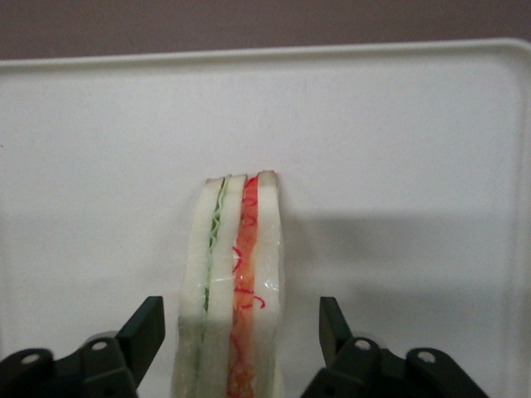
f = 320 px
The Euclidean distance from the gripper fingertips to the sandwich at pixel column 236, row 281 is 2.2 centimeters.
